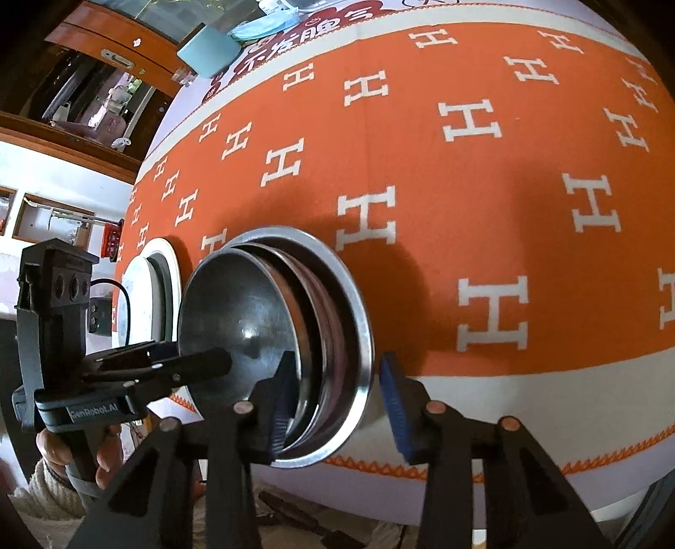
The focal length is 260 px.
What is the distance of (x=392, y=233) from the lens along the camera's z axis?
163 millimetres

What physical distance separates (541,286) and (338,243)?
0.452 ft

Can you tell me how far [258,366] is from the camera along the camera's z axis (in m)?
0.160

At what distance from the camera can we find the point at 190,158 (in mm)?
319

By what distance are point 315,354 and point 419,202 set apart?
0.117 m

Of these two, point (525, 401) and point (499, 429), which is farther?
point (525, 401)

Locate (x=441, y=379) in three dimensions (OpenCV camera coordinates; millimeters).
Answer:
(60, 51, 136)

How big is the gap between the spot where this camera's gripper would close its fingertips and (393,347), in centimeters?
4.0

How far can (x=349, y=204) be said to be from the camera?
7.12 inches

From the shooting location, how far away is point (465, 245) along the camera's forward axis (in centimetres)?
14.1

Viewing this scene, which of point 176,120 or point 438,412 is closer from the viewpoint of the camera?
point 438,412

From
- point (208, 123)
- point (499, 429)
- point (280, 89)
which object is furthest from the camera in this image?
point (208, 123)

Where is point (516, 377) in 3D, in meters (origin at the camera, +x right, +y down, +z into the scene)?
(0.101, 0.049, 0.116)

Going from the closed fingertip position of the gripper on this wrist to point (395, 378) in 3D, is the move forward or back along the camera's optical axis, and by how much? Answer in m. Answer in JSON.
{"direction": "back", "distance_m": 0.036}

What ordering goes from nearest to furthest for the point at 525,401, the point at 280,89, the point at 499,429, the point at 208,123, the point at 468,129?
the point at 499,429 < the point at 525,401 < the point at 468,129 < the point at 280,89 < the point at 208,123

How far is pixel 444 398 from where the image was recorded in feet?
0.436

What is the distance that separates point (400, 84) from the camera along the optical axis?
0.175m

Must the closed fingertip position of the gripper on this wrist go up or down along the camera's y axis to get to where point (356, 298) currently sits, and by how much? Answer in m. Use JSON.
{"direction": "up", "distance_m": 0.033}

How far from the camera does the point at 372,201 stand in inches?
6.80

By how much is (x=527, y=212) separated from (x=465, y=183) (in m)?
0.045

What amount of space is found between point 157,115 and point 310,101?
1.575 m

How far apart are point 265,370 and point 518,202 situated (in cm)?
19.6

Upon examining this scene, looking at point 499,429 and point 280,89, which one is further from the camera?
point 280,89

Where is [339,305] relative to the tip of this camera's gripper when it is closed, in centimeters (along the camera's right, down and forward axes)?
(-0.1, -3.0, -0.3)

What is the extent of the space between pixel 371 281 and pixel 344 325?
5.1cm

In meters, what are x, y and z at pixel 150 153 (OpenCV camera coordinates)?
(-0.483, -0.352, 0.456)

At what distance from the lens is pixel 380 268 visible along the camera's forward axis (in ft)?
0.537
